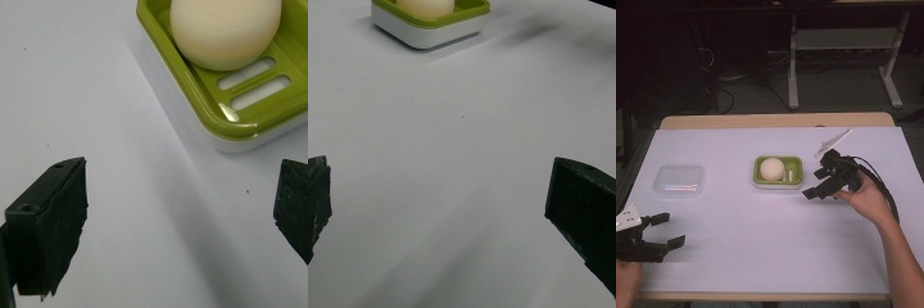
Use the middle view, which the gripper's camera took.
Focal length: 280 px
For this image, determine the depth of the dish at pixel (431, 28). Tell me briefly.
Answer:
Somewhere near 28.6cm.
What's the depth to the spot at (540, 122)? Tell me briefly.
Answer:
Around 26.9cm.
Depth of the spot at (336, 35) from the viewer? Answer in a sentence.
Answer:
Its depth is about 28.7cm.
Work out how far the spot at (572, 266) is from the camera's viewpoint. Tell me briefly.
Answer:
Roughly 17.6cm.
